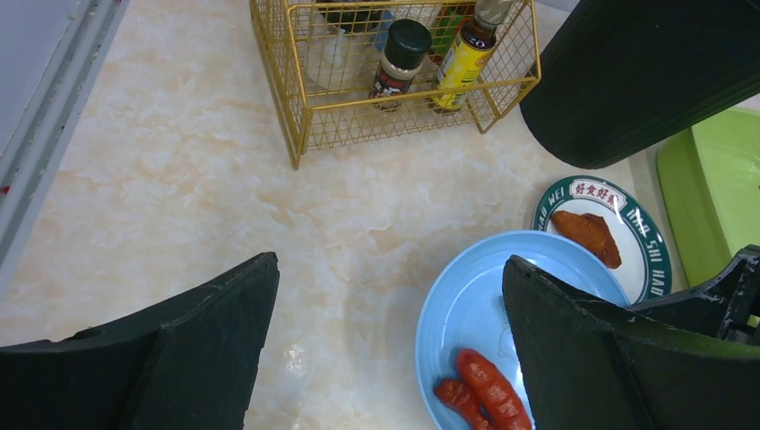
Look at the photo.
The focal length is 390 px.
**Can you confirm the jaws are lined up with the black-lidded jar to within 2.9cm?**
No

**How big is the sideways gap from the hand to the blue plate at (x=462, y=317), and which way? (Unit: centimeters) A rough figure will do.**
Right by 7cm

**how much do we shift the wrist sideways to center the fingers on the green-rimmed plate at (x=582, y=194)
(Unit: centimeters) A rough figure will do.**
Right by 26cm

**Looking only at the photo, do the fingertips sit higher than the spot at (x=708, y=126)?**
No

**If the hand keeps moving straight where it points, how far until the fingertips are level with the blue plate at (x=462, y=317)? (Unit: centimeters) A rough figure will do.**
Approximately 7cm

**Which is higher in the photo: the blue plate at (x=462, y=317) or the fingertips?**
The fingertips

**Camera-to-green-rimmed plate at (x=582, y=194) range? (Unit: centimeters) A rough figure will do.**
Approximately 51cm

